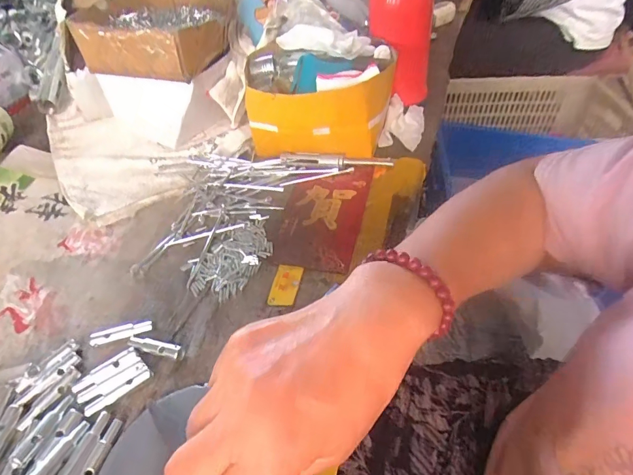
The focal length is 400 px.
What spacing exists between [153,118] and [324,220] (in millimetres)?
320

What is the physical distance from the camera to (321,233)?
15.96 inches

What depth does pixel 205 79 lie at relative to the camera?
531 millimetres

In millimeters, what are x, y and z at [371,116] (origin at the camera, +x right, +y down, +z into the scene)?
(63, -138, 453)

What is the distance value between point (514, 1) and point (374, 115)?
0.995 m

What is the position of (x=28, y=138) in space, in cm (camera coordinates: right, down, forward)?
(-43.3, -14.9, 59.4)

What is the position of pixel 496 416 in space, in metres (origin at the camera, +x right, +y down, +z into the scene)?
(0.184, 0.184, 0.406)

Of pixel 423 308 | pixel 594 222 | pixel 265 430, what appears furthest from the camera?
pixel 594 222

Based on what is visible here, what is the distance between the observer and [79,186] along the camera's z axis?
494 mm

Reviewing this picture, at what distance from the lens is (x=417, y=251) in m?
0.294

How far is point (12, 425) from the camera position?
28.9 centimetres

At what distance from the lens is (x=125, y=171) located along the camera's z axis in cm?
51.0

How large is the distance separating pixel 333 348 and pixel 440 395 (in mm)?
303

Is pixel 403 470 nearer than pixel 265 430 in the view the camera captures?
No

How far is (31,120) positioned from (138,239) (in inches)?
14.28

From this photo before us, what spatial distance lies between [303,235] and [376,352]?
0.712ft

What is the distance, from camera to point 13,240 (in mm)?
438

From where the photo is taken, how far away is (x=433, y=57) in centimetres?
81.7

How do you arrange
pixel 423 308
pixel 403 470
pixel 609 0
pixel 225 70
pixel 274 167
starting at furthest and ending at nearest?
pixel 609 0 > pixel 225 70 > pixel 274 167 > pixel 403 470 > pixel 423 308

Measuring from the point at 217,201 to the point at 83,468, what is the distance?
0.274 m

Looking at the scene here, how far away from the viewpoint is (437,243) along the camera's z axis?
0.291 metres

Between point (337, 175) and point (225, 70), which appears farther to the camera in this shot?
point (225, 70)
